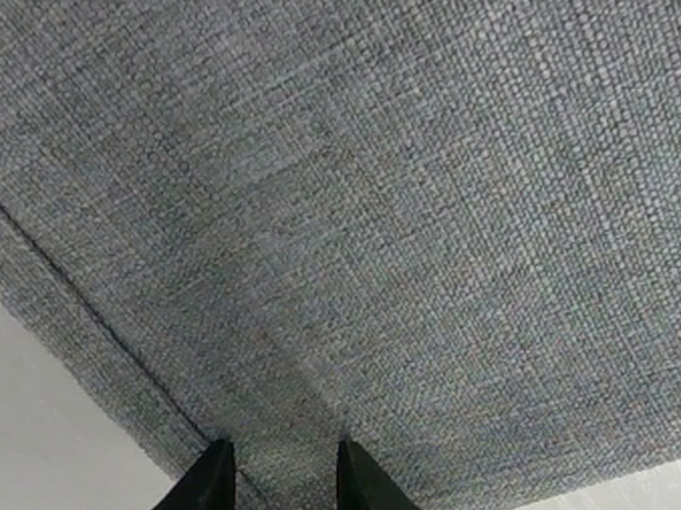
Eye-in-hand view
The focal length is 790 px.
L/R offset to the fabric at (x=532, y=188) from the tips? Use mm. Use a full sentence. Compared with the fingertips, the fabric sits off to the side by 37 mm to the right.
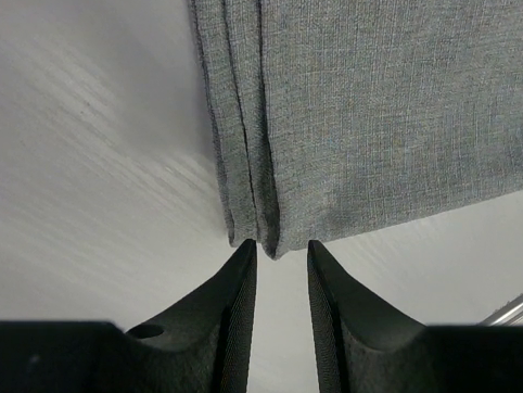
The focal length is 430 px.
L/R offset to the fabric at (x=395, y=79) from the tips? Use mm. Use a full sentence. Compared with the fingertips, the fabric sits off to the side by 44 mm to the right.
